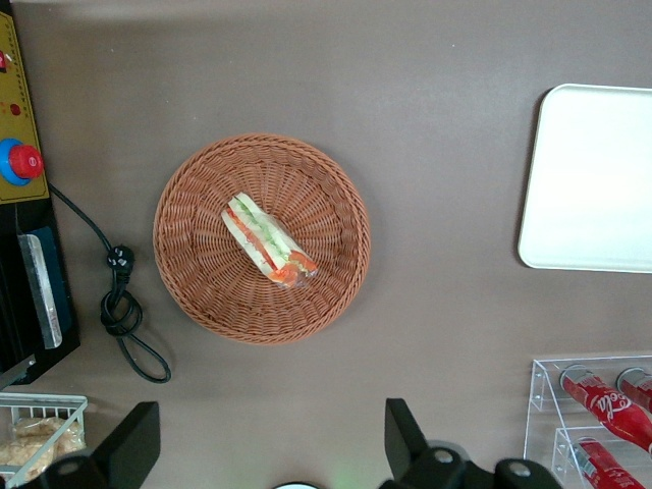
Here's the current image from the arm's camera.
The picture puts the spot at (356, 126) at a depth of 563mm.
Of the round reddish-brown basket at (194, 275) and the sandwich at (266, 240), the one farther from the camera is the round reddish-brown basket.
The distance from the sandwich at (266, 240) to the spot at (356, 126) is 214mm.
The cream tray at (596, 178) is at a depth of 584mm.
